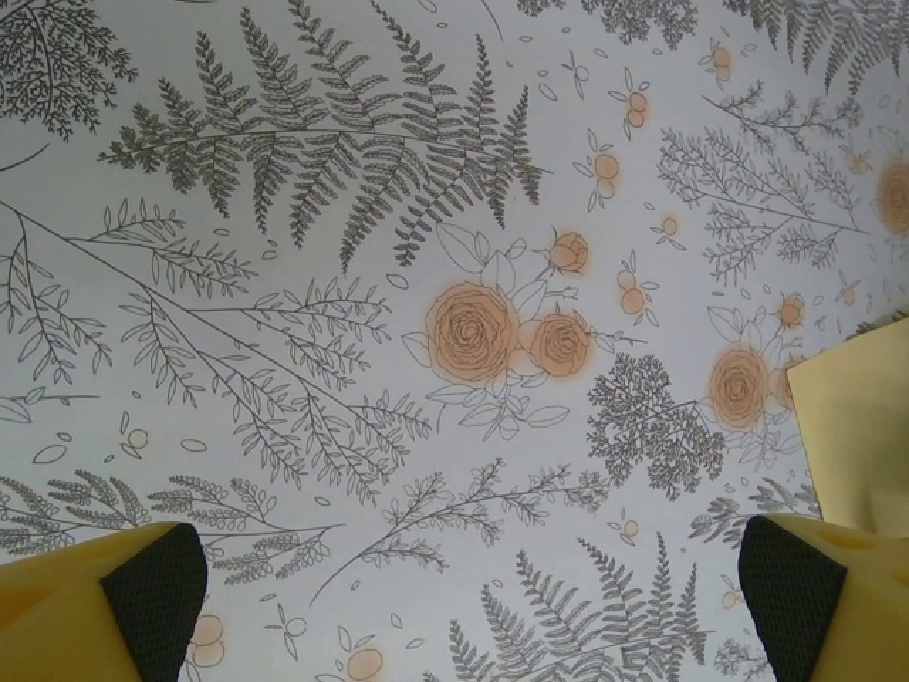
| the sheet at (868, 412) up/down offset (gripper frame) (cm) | 10 down |
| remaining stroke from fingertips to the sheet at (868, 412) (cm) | 19 |
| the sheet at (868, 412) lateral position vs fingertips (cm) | 23 right |
